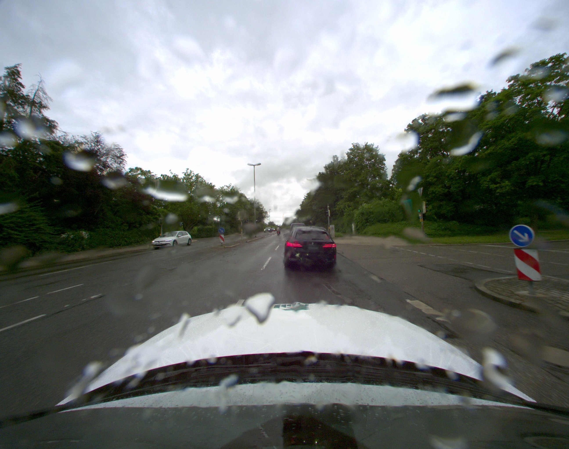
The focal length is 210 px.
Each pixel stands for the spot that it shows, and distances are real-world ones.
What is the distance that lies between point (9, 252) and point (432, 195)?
3120 centimetres

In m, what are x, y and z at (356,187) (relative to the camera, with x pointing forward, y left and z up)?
(32.94, -10.51, 5.50)

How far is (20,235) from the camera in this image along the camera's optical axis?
11.3 metres

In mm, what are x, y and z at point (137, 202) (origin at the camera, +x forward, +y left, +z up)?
(19820, 14010, 1888)

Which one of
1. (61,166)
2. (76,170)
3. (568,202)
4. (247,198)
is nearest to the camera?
(61,166)

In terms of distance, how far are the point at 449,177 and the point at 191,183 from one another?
4422 centimetres

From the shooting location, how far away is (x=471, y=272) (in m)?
4.47

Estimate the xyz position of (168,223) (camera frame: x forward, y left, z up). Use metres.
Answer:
(25.33, 14.23, -0.05)

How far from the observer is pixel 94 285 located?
5.80 meters

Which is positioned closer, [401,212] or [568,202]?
[401,212]

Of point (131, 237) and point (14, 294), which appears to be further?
point (131, 237)

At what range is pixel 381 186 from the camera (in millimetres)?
32236

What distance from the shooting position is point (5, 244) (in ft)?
35.2

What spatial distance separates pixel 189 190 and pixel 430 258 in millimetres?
44870

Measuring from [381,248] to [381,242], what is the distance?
4.06 meters

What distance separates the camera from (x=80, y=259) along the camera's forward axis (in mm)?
12435

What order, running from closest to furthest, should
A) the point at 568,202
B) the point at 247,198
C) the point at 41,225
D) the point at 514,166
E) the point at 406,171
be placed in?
1. the point at 41,225
2. the point at 514,166
3. the point at 406,171
4. the point at 568,202
5. the point at 247,198

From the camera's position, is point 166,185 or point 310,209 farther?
point 166,185

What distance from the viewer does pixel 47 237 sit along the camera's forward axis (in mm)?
12187

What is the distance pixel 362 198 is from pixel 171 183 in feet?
141

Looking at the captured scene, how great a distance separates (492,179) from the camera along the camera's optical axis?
20.6 m

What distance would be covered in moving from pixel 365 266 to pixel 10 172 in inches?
712

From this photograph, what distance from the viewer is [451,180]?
21.1 m
